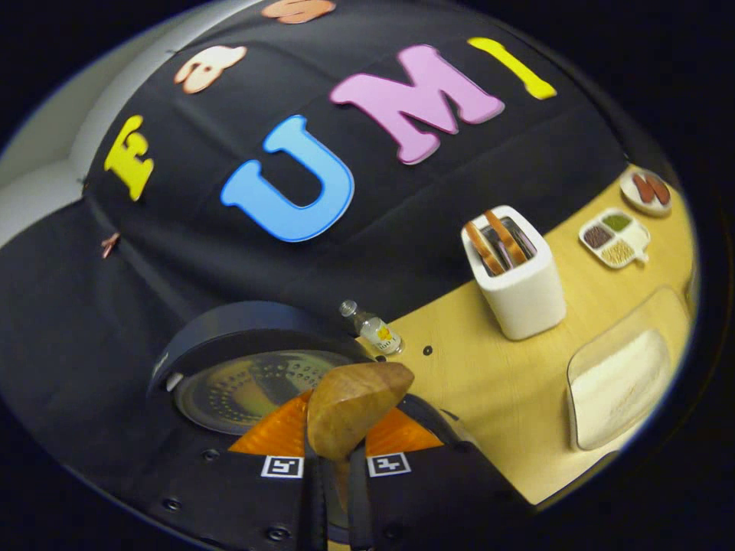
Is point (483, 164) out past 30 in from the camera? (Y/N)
N

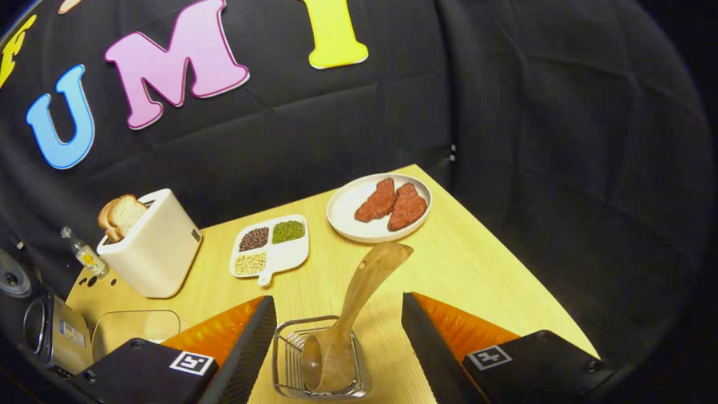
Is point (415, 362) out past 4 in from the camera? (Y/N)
Y

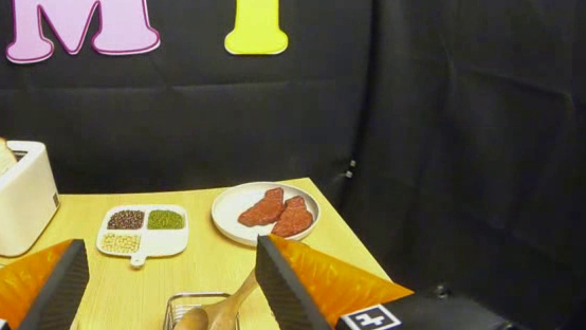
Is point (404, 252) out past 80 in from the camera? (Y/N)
N

